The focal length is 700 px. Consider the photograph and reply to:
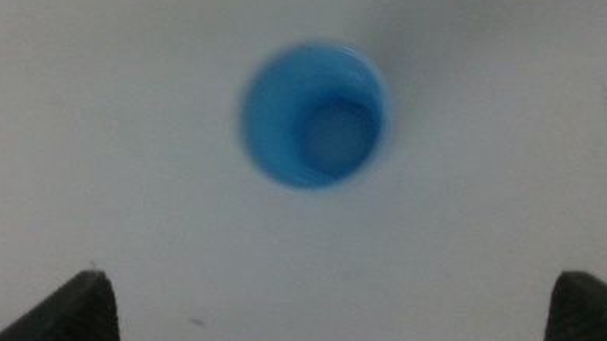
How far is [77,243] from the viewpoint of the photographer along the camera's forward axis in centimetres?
41.2

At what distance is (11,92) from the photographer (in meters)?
0.435

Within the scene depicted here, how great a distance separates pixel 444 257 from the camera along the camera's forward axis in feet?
1.227

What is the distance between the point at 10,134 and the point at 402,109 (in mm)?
240

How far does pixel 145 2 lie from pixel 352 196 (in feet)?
0.574

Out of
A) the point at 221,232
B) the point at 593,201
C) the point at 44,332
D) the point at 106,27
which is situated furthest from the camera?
the point at 106,27

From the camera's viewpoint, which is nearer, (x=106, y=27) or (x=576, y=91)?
(x=576, y=91)

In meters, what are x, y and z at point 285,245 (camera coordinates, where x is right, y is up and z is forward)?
(-0.010, -0.041, 0.390)

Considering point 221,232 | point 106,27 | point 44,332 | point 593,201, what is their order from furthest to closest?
point 106,27, point 221,232, point 593,201, point 44,332

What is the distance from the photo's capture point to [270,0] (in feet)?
1.340

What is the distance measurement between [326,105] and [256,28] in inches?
2.56

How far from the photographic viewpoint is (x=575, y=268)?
1.190 ft

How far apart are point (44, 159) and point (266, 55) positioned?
0.150 m

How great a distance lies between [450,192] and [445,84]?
5.8cm

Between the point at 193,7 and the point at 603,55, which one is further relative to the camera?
the point at 193,7

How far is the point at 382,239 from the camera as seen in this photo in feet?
1.249

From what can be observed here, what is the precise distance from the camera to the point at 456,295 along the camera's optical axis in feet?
1.216

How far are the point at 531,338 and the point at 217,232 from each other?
0.174 meters

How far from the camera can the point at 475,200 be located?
0.374 meters

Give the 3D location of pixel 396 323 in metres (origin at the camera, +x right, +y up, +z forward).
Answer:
(0.048, -0.080, 0.375)

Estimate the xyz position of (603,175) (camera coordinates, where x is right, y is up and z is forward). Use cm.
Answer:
(15.2, -0.2, 36.5)

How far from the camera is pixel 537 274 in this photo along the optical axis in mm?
365

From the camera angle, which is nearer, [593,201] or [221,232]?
[593,201]
